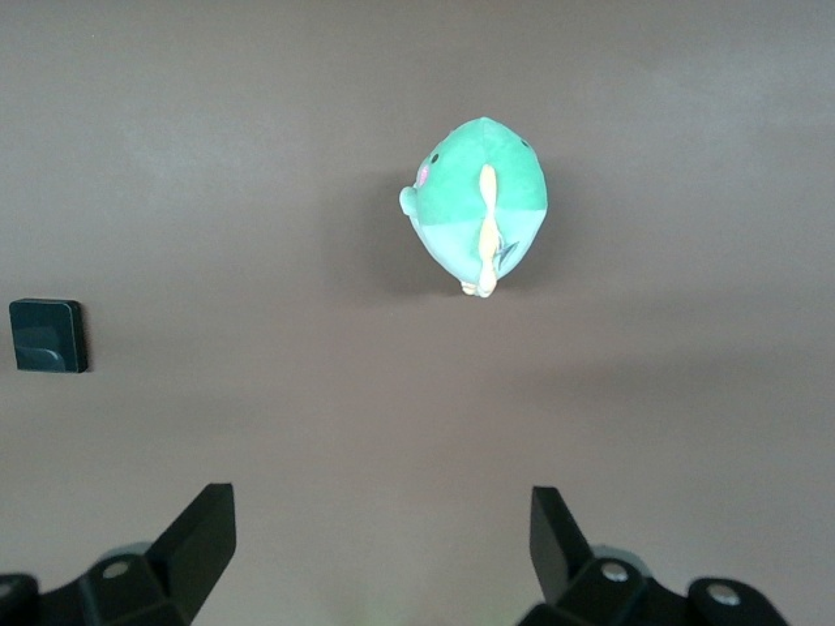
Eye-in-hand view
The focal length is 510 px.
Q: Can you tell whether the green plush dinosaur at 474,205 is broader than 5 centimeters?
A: yep
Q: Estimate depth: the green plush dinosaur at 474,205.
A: 365 millimeters or so.
